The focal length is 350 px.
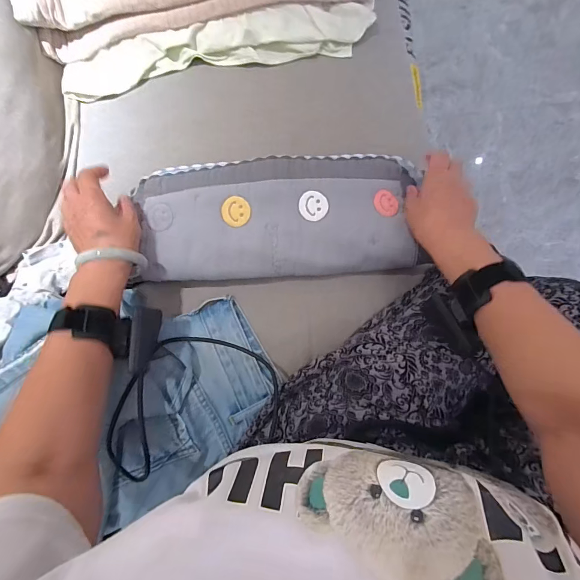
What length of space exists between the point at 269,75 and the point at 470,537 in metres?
0.532

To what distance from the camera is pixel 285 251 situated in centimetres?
42.1

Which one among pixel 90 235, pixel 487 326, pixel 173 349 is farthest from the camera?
pixel 173 349

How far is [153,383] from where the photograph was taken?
425mm

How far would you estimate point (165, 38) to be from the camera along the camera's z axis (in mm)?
489

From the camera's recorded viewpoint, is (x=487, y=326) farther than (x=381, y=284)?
No

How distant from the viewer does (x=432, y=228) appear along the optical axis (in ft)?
1.203

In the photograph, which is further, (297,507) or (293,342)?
(293,342)

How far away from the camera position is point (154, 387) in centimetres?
42.6

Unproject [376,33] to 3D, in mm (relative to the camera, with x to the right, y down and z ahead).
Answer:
(121, -356, 489)

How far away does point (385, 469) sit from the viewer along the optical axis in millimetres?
201

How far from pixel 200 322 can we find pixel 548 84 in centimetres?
113.7

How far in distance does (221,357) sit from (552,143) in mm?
1023

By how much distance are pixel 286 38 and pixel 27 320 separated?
494mm

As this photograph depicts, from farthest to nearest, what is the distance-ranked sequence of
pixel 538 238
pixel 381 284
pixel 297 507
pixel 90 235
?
pixel 538 238 > pixel 381 284 > pixel 90 235 > pixel 297 507

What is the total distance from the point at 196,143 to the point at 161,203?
11.1 centimetres

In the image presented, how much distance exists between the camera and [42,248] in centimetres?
48.7

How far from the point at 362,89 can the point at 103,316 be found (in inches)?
17.11

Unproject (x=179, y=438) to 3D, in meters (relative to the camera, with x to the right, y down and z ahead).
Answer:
(-0.137, 0.185, 0.436)

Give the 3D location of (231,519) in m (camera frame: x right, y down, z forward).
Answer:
(-0.029, 0.115, 0.175)

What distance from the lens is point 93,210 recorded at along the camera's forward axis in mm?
379

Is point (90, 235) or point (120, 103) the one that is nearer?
point (90, 235)

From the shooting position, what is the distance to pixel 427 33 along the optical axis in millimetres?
990
